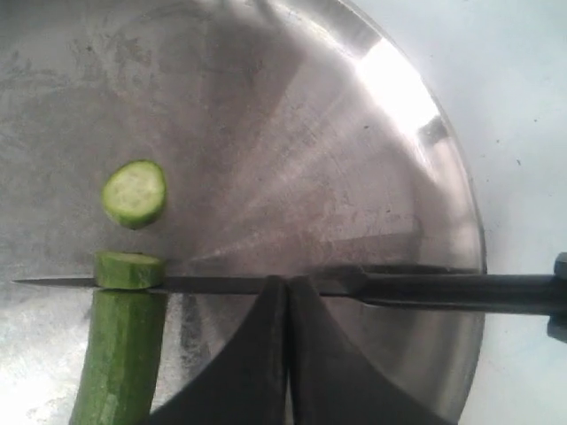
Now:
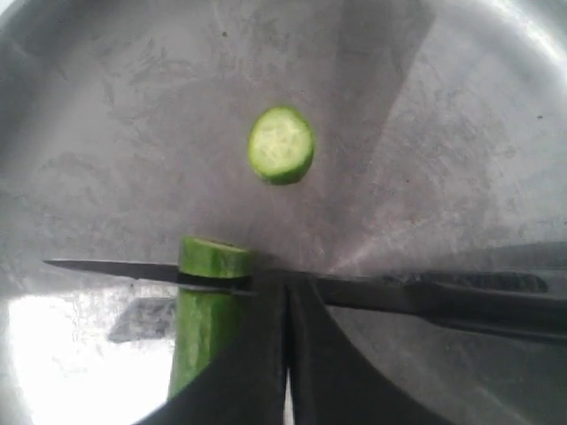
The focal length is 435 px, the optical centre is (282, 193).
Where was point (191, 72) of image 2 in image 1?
[57, 81]
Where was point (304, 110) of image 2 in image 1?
[167, 117]
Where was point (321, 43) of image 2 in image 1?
[181, 60]
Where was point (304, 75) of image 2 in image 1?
[166, 87]
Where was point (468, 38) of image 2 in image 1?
[306, 61]
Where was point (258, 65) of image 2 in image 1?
[122, 77]
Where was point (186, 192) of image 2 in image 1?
[52, 192]
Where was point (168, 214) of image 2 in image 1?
[34, 213]
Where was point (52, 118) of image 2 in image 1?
out of view
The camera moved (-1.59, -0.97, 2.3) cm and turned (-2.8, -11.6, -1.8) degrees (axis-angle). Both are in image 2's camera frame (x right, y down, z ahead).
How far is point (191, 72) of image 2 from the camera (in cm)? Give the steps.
Match in image 1: (57, 81)
Lens distortion: small
Corrected for the turn = (57, 81) rotated by (2.8, 11.6, 1.8) degrees = (161, 62)
Disparity in x = 161 − 191 = -30 px
Pixels from centre = 161 − 282 = -121 px
Depth = (focal length × move right − pixels from centre × move ahead) / disparity = (435 × (-1.59) − (-121) × 2.3) / (-30) = (-691.65 − (-278.3)) / (-30) = -413.35 / (-30) = 13.8 cm
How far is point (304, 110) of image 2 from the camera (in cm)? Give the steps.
Match in image 1: (167, 117)
Lens distortion: small
Corrected for the turn = (167, 117) rotated by (2.8, 11.6, 1.8) degrees = (260, 95)
Disparity in x = 260 − 304 = -44 px
Pixels from centre = 260 − 282 = -22 px
Depth = (focal length × move right − pixels from centre × move ahead) / disparity = (435 × (-1.59) − (-22) × 2.3) / (-44) = (-691.65 − (-50.6)) / (-44) = -641.05 / (-44) = 14.6 cm
